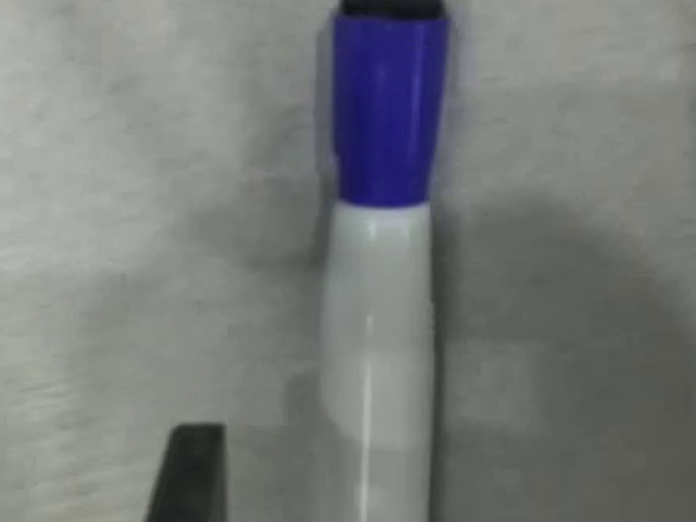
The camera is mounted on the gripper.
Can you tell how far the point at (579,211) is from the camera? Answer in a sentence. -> The point at (579,211) sits about 20.5cm away.
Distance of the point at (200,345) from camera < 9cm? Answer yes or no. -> no
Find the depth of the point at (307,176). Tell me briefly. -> Estimated at 20.0cm.
